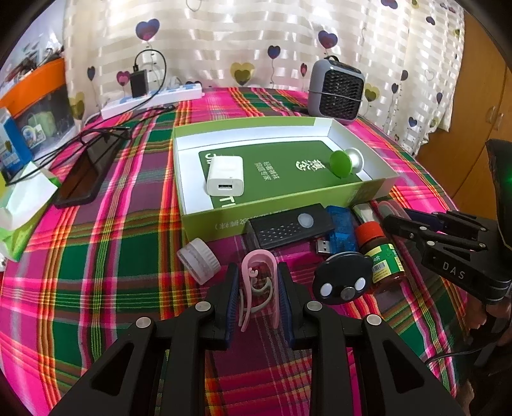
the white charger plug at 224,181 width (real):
1.2 in
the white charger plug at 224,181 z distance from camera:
6.6 in
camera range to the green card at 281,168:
8.6 in
